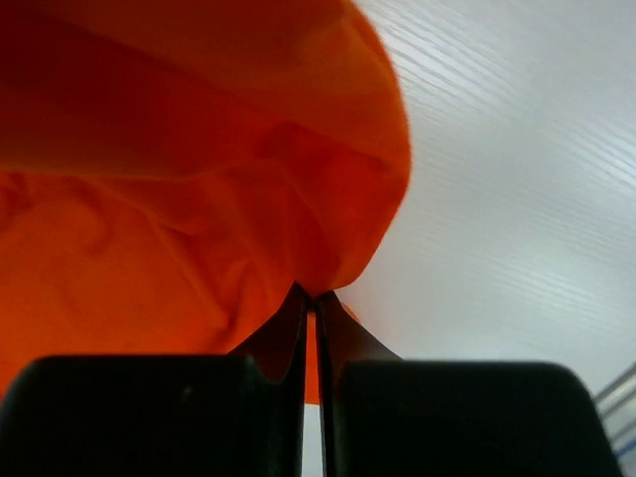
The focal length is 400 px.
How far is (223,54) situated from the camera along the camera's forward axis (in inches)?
5.58

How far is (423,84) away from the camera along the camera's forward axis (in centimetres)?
16.7

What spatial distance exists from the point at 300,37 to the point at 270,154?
1.76 inches

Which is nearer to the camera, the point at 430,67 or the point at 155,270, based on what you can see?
the point at 430,67

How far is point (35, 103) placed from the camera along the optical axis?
0.471 feet

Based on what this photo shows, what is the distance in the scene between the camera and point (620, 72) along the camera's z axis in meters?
0.17

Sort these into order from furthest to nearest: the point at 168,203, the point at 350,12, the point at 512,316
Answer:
the point at 512,316, the point at 168,203, the point at 350,12

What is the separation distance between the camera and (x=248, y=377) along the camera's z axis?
1.40 inches

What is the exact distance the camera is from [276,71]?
146mm

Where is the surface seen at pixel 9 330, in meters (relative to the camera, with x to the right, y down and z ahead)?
(-0.147, 0.044, 0.191)

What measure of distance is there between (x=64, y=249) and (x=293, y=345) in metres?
0.14

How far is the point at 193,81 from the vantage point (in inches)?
6.00

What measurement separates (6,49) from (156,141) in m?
0.05

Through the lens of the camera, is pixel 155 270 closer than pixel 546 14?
No

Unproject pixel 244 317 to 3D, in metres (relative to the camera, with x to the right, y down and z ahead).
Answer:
(-0.036, 0.038, 0.194)

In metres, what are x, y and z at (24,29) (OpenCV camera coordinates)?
(-0.099, -0.071, 0.134)

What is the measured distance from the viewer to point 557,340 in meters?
0.25

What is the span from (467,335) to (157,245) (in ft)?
0.61

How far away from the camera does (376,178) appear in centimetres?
17.8

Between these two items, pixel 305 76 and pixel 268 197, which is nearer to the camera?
pixel 305 76

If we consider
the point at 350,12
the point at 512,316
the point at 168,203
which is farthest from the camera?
the point at 512,316

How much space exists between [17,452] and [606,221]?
0.812 ft

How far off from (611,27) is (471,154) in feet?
0.23
